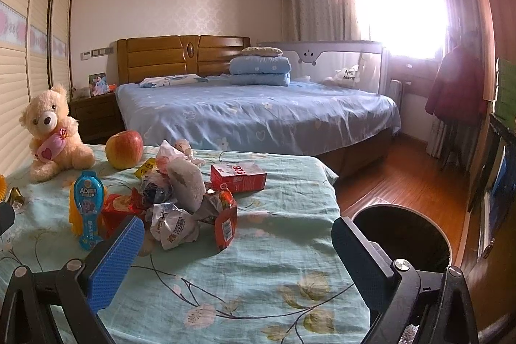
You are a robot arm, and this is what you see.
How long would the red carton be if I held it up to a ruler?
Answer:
3.4 inches
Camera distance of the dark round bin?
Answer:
11.9 inches
